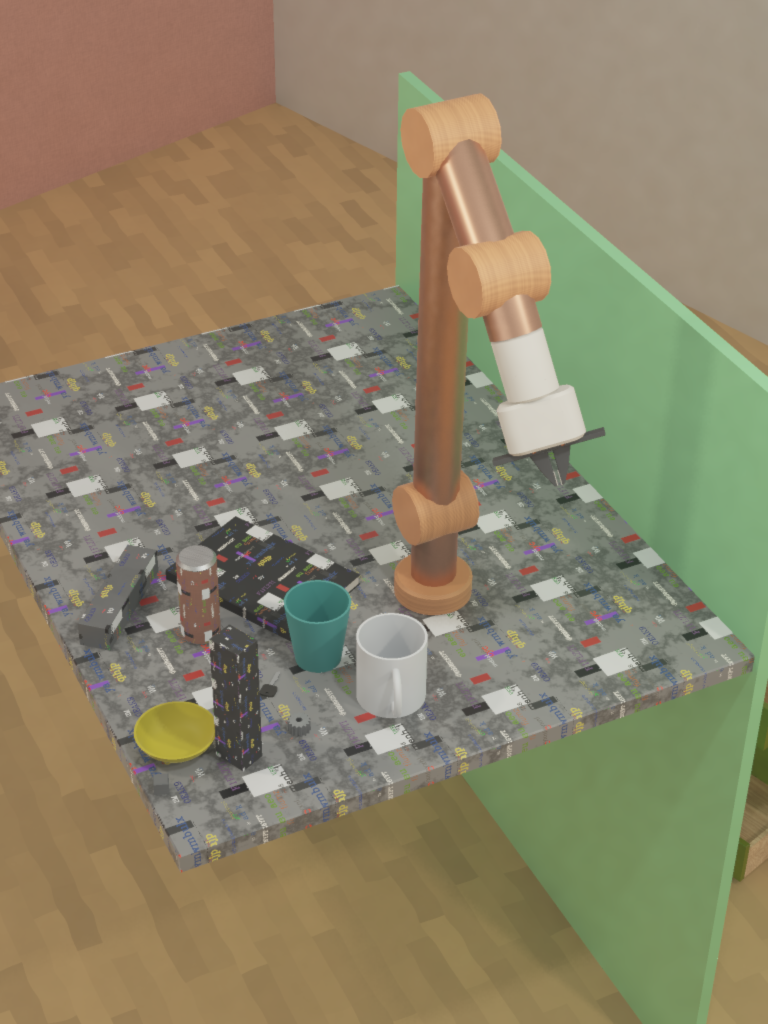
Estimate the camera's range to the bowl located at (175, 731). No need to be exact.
2.4 meters
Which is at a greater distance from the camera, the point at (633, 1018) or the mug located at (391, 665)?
the point at (633, 1018)
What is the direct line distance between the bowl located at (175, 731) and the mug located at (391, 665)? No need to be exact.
0.3 meters
